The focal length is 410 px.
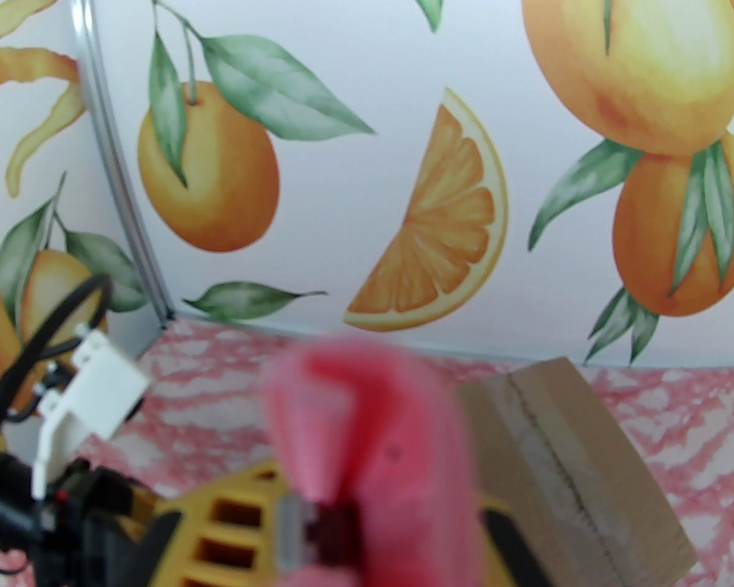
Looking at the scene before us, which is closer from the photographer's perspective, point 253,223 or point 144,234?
point 253,223

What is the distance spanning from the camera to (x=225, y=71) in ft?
1.49

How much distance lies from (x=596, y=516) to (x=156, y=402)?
56.8 cm

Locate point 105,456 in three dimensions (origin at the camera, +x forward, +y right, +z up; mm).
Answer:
(440, -355, -235)

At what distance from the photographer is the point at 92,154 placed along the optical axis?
21.33 inches

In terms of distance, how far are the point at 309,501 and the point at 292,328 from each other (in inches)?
24.14

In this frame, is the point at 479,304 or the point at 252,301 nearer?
the point at 479,304

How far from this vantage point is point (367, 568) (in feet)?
0.16

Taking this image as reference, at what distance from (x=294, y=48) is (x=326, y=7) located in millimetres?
68

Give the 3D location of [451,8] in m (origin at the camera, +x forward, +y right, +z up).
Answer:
(0.344, 0.098, 0.299)

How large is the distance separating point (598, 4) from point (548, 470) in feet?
1.44

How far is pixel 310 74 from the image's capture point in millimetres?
432

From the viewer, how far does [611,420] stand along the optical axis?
250 mm

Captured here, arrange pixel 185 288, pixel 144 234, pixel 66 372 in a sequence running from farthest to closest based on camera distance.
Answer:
pixel 185 288, pixel 144 234, pixel 66 372

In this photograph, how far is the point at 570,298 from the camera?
19.45 inches

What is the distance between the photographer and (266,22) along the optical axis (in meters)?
0.40

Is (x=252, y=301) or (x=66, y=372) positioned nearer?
(x=66, y=372)

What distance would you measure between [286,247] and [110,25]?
19.17 inches

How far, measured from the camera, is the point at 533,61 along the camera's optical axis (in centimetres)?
35.1

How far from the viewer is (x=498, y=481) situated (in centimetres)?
23.2

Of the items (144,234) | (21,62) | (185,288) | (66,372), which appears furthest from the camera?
(185,288)

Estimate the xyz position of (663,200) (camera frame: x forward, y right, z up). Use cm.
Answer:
(37.9, 36.6, 10.4)

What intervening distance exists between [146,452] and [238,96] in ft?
1.62
